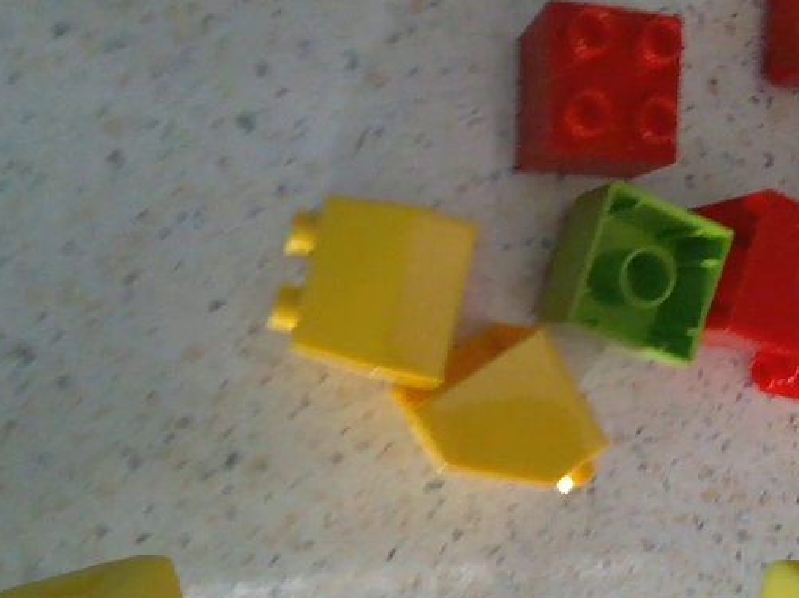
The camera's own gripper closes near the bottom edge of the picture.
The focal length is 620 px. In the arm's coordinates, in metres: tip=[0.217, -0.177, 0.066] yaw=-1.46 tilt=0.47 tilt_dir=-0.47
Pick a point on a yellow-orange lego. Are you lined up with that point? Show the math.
Yellow-orange lego: at (379, 302)
Where the gripper would land: (404, 488)
Error right in the picture ~ -0.009 m
Error up in the picture ~ 0.043 m
Picture right, in the arm's axes = (cos(yaw), sin(yaw)) = (cos(-1.46), sin(-1.46)) = (0.111, -0.994)
Picture up, in the arm's axes = (-sin(yaw), cos(yaw)) = (0.994, 0.111)
Move = error right * picture right + error up * picture up = -0.009 * (0.111, -0.994) + 0.043 * (0.994, 0.111) = (0.042, 0.014) m
New position = tip + move = (0.217, -0.177) + (0.042, 0.014) = (0.259, -0.163) m
Distance to move = sqrt(0.042**2 + 0.014**2) = 0.044 m
Lined up (within 0.02 m)? 0.044 >= 0.02, so no
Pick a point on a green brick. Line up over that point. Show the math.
Green brick: at (638, 262)
Where the gripper would land: (404, 488)
Error right in the picture ~ 0.050 m
Error up in the picture ~ 0.053 m
Picture right, in the arm's axes = (cos(yaw), sin(yaw)) = (cos(-1.46), sin(-1.46)) = (0.111, -0.994)
Picture up, in the arm's axes = (-sin(yaw), cos(yaw)) = (0.994, 0.111)
Move = error right * picture right + error up * picture up = 0.050 * (0.111, -0.994) + 0.053 * (0.994, 0.111) = (0.058, -0.044) m
New position = tip + move = (0.217, -0.177) + (0.058, -0.044) = (0.275, -0.221) m
Distance to move = sqrt(0.058**2 + (-0.044)**2) = 0.073 m
Lined up before the move (within 0.02 m)? 0.073 >= 0.02, so no
